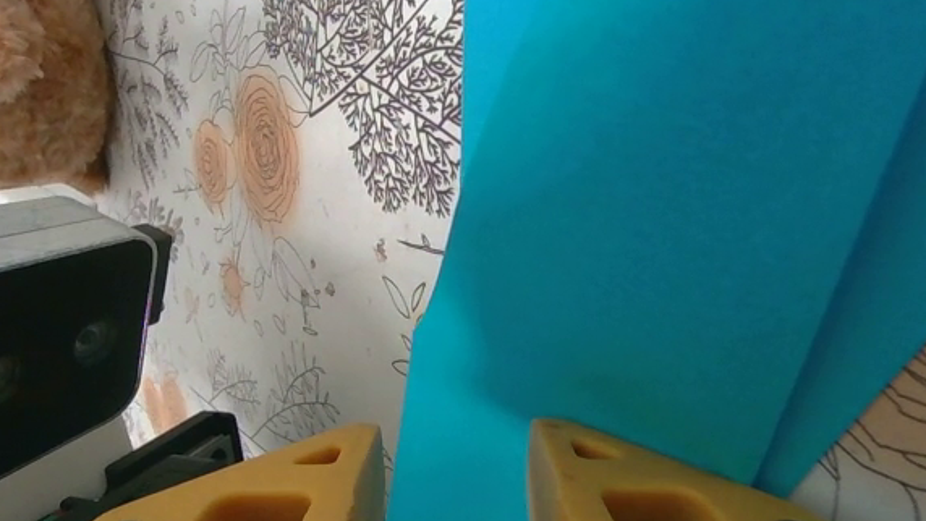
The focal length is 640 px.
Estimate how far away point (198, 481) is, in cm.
7.3
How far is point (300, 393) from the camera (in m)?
0.170
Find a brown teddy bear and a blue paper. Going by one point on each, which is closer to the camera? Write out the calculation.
Brown teddy bear: at (25, 91), depth: about 23.9 cm
Blue paper: at (716, 72), depth: about 6.3 cm
Comparison: 6.3 < 23.9
Answer: blue paper
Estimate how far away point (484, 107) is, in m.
0.088
